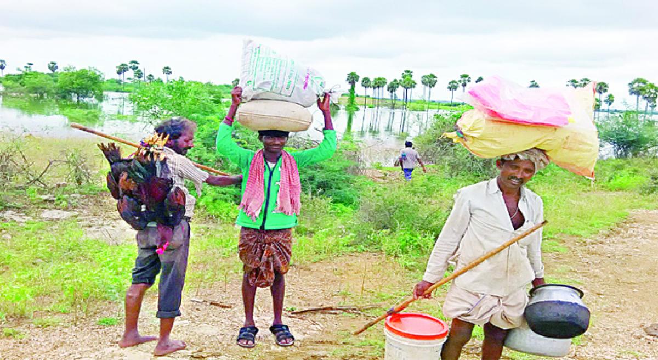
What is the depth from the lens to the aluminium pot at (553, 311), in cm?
265.6
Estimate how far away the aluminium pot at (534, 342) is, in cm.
281.1
